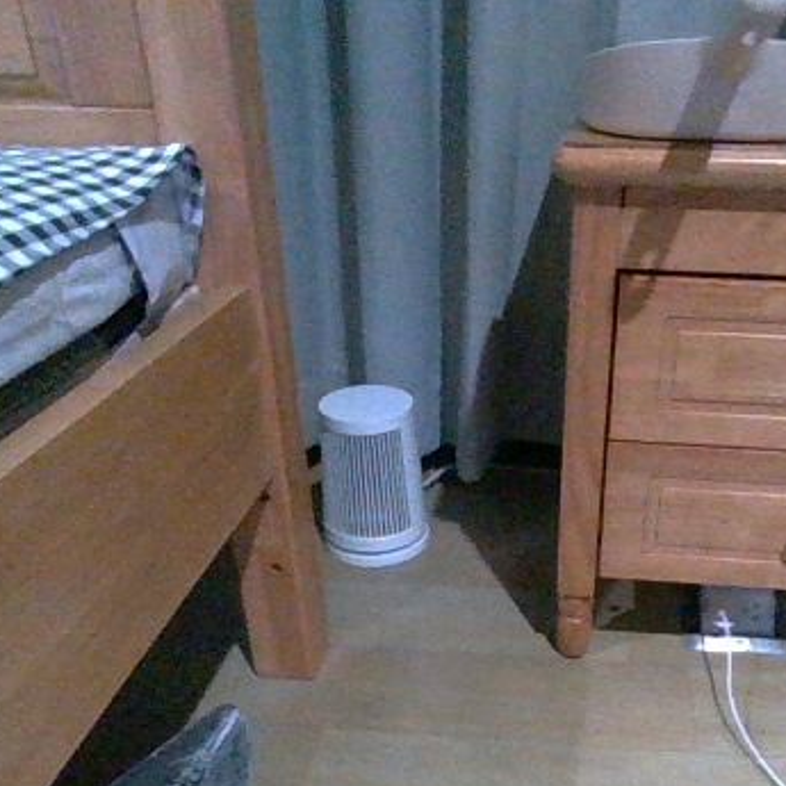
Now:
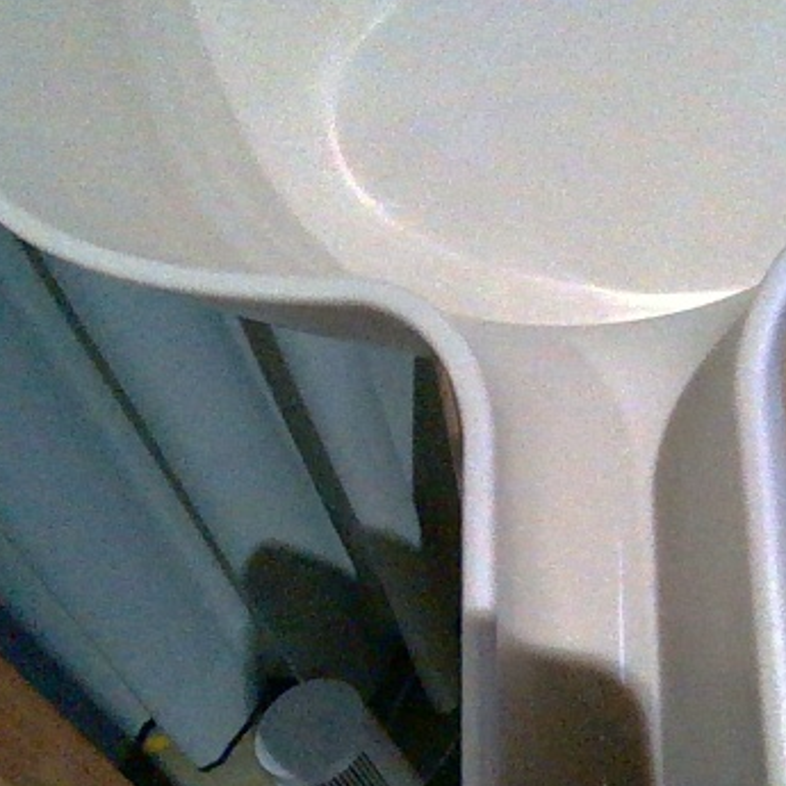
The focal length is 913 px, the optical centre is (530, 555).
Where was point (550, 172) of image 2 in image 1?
out of view
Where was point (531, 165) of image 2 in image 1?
out of view
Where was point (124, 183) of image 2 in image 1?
out of view
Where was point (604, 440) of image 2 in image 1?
out of view
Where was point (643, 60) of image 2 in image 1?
out of view
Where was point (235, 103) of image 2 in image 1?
out of view
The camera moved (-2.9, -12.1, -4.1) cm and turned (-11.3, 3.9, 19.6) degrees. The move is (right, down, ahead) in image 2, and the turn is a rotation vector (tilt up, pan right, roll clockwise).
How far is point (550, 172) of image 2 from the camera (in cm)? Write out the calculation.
In image 1: out of view, so can't triangulate
Depth ≈ 17.1 cm
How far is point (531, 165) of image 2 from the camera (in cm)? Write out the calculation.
In image 1: out of view, so can't triangulate
Depth ≈ 17.2 cm
